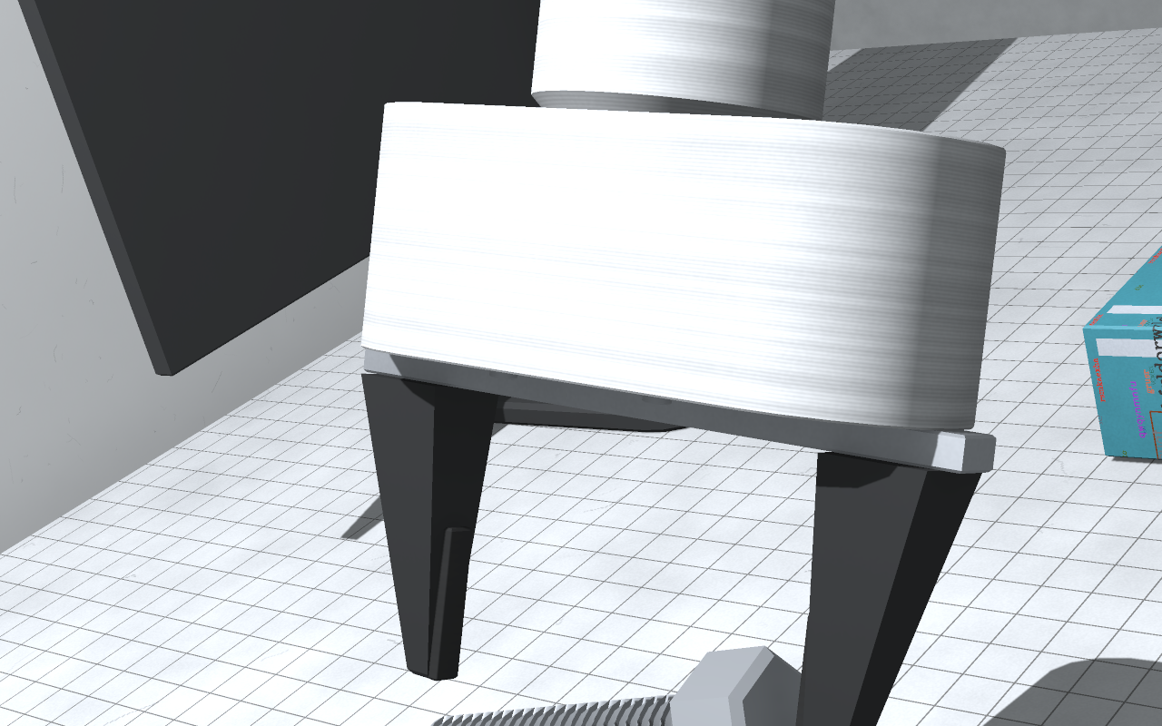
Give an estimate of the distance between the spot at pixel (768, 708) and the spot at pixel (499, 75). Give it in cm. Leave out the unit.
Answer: 46
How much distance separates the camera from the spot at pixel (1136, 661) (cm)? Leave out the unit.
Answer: 52
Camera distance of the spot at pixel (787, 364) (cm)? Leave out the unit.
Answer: 30
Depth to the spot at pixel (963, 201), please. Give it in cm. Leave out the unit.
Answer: 30
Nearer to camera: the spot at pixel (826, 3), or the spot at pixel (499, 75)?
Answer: spot at pixel (826, 3)
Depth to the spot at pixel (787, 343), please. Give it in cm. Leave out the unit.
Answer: 30
